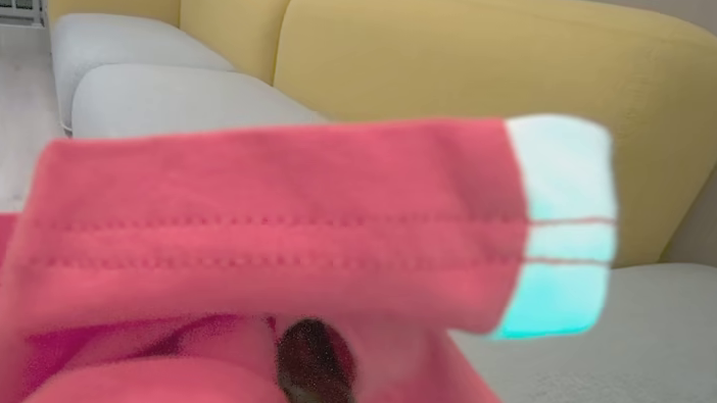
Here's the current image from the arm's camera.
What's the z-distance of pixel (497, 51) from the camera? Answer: 94.3 centimetres
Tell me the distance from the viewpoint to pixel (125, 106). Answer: 102.9 centimetres
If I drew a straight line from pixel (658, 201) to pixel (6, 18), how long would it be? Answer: 364.9 centimetres
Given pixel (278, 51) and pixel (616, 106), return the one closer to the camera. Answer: pixel (616, 106)
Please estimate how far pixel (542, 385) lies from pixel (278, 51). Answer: 147.8 centimetres
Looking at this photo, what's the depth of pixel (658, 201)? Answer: 87.4 centimetres
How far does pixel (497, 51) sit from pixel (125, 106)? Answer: 73.8 centimetres
